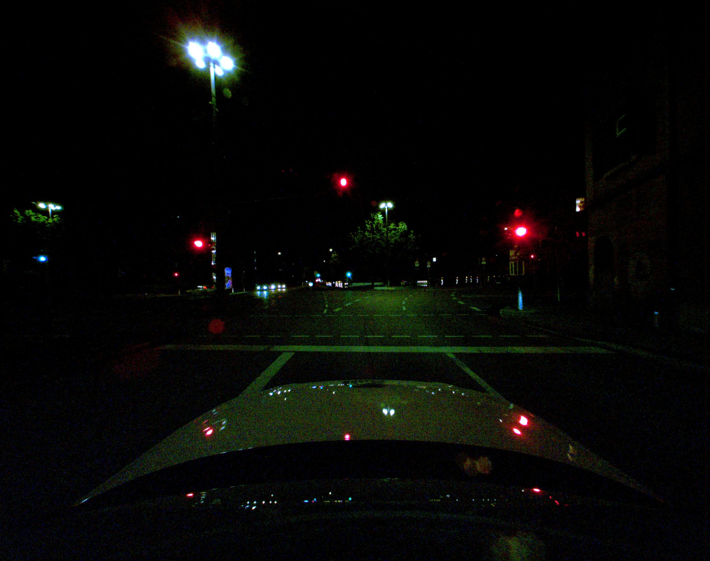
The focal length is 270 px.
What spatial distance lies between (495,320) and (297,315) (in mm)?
7939

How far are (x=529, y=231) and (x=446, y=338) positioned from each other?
2839cm

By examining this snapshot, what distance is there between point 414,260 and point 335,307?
32230mm

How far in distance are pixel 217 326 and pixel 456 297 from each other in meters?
14.7

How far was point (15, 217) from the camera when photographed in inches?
684

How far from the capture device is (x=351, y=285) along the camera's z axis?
50347 mm

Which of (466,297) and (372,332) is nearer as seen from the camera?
(372,332)

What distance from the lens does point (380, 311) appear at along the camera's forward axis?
12.3 metres

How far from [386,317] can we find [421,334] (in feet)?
10.5

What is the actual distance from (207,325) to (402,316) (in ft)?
24.0

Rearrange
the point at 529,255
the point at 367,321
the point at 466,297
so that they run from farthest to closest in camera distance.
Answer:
the point at 529,255
the point at 466,297
the point at 367,321

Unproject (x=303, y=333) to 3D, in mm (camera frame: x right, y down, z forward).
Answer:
(-1644, 1578, 7772)

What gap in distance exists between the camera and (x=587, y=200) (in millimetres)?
10145

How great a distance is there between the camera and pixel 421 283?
46.3 meters

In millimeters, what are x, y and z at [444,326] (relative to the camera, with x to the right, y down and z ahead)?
(2621, 1472, 8267)

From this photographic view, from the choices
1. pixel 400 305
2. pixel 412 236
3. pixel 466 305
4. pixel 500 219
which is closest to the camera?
pixel 500 219

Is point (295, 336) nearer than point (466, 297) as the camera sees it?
Yes

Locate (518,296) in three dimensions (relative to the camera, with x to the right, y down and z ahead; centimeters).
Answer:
(1053, 117, 1766)

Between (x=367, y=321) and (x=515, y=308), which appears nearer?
(x=367, y=321)

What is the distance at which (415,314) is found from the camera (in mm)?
11308

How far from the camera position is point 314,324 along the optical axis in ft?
30.4

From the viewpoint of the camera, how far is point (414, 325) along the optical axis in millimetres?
8624

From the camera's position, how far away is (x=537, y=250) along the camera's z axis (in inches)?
1128
